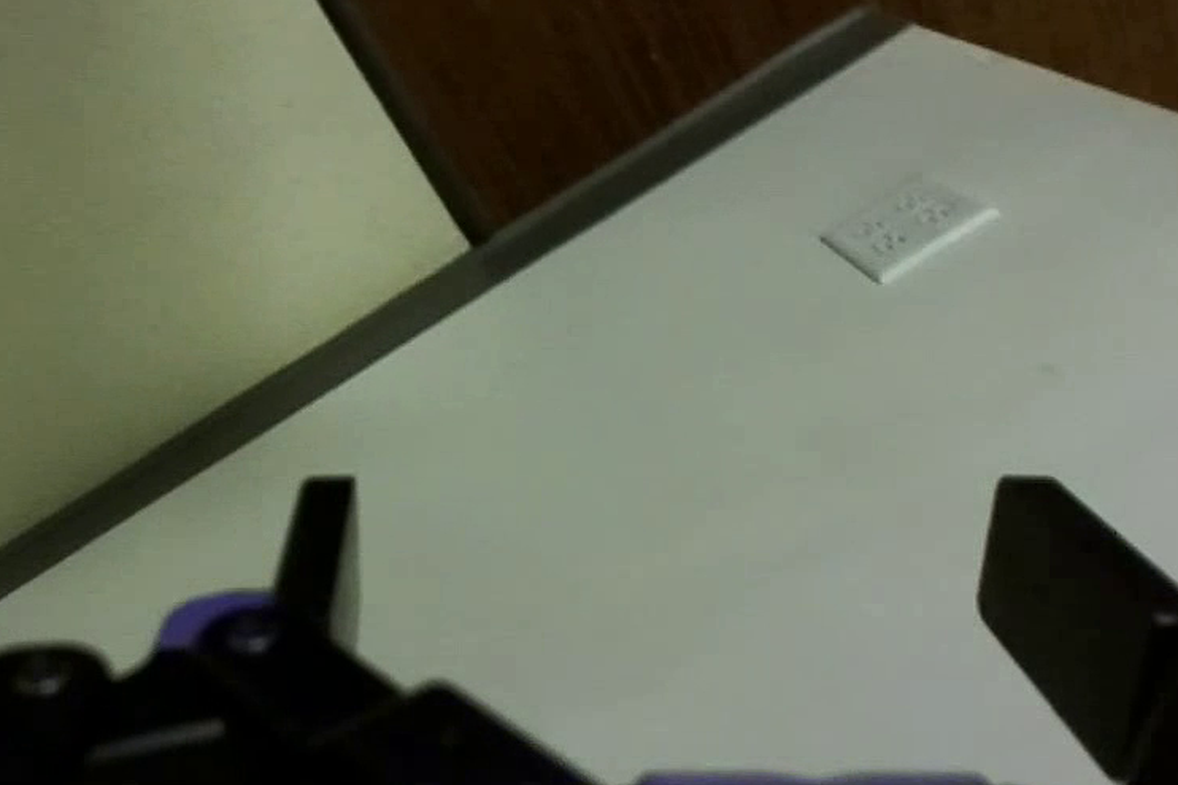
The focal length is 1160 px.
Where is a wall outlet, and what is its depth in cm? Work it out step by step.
Location: (908, 228)
Endpoints: (847, 263), (961, 193)
Size in the image = sqrt((961 - 847)^2 + (263 - 193)^2) = 134 px
Actual size ≈ 12.1 cm
Depth = focal length * actual size / size in the image = 1160 * 12.1 / 134 = 104.7 cm
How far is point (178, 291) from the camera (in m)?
1.452
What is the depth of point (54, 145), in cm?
134.9
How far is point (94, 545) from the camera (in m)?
1.390
